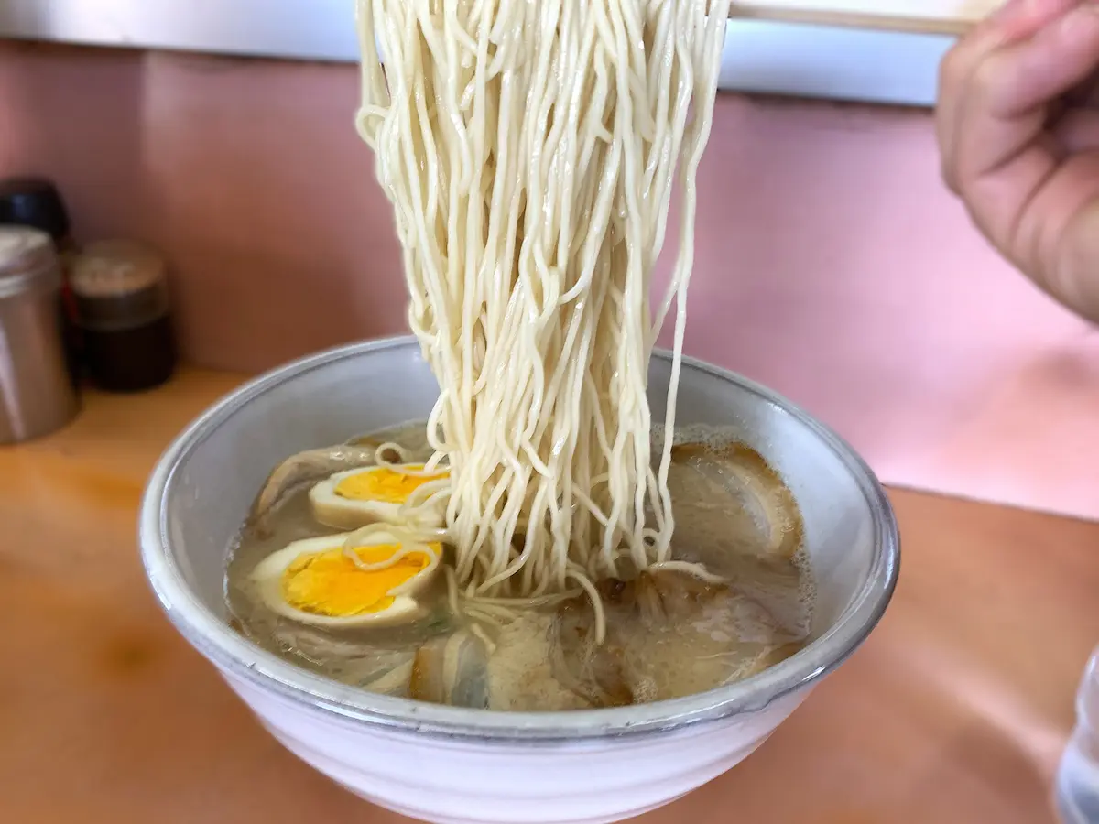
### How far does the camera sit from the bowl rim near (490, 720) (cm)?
31

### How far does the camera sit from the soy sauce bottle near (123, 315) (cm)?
58

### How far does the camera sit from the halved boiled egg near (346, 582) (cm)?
41

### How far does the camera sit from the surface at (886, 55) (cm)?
45

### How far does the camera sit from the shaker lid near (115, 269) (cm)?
57

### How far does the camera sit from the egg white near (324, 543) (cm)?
42

